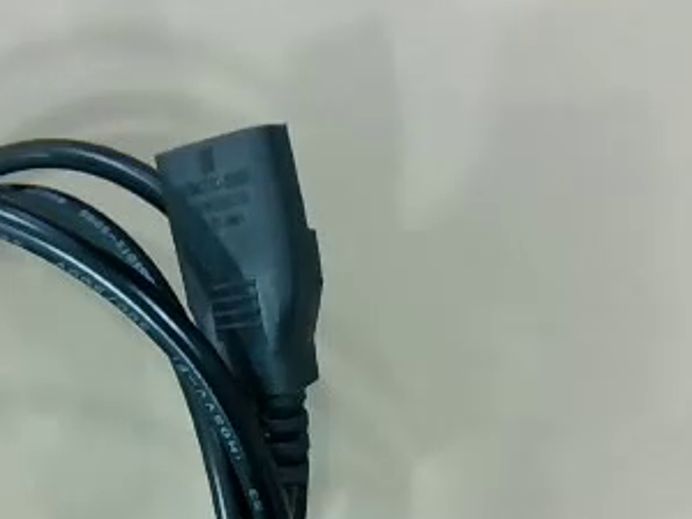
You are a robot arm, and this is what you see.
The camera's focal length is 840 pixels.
(1) which one closer to camera, the spot at pixel x=418, y=337 or the spot at pixel x=296, y=483? Tell me briefly.
Solution: The spot at pixel x=296, y=483, it seems.
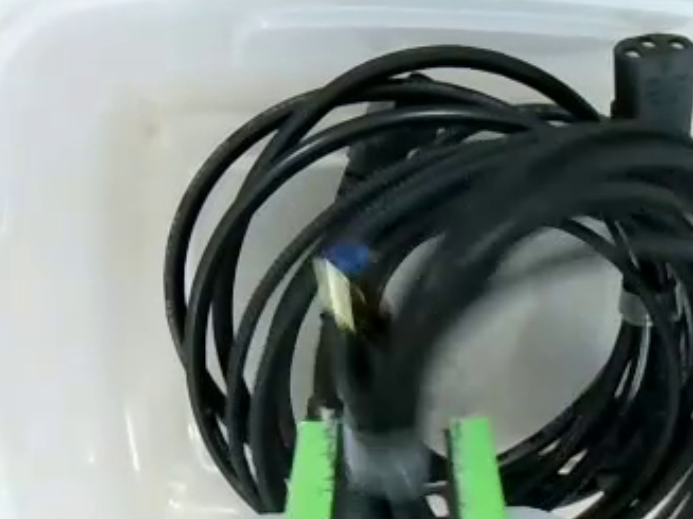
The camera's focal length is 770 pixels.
(2) which one closer to camera, the spot at pixel x=564, y=428 or the spot at pixel x=26, y=26? Tell me briefly.
Solution: The spot at pixel x=26, y=26, it seems.
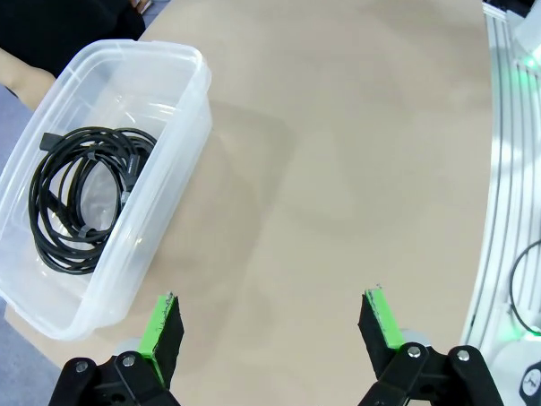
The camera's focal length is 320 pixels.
(3) which one closer to camera, the spot at pixel x=225, y=321 or the spot at pixel x=184, y=197? Tell me briefly.
Solution: The spot at pixel x=225, y=321, it seems.
